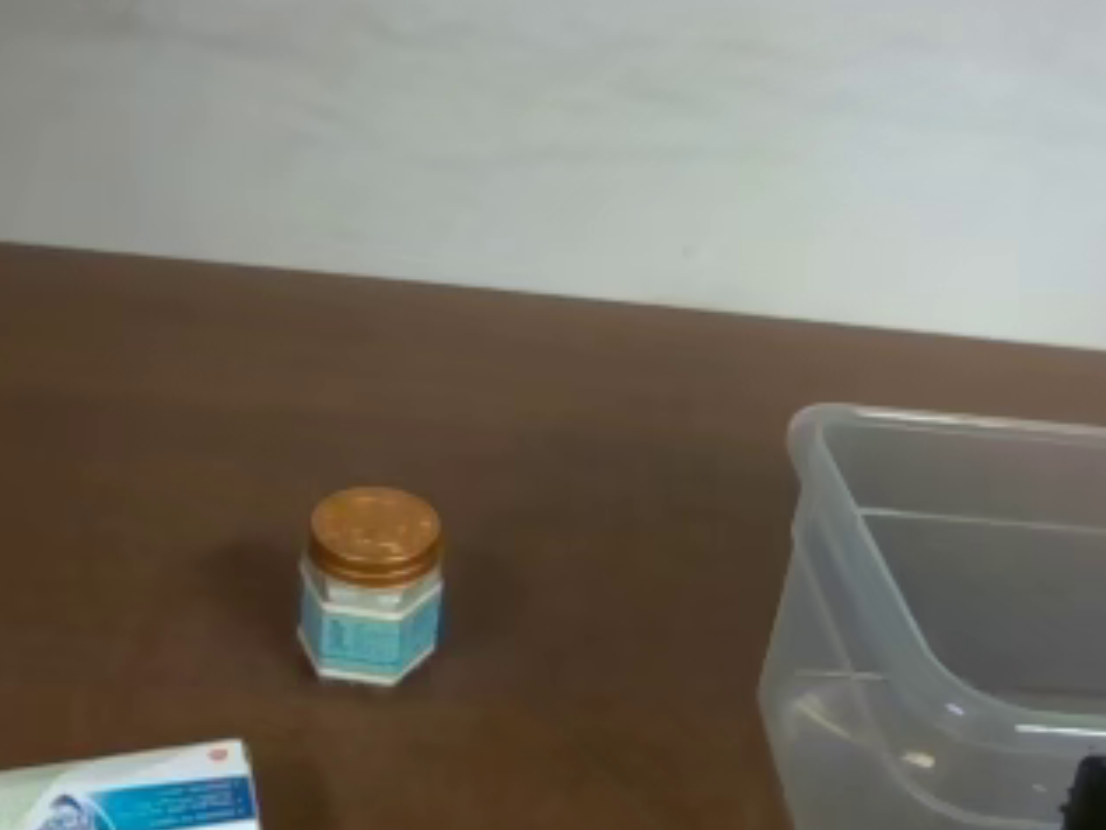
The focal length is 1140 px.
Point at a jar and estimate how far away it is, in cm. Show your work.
Location: (379, 530)
Endpoints: (371, 488), (371, 681)
Size in the image = 681 - 488 = 193 px
Real size: about 5.9 cm
Distance from the camera = focal length * real size / size in the image = 1140 * 5.9 / 193 = 34.8 cm
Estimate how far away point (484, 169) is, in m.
0.607
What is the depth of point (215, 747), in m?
0.285
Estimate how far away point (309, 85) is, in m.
0.581
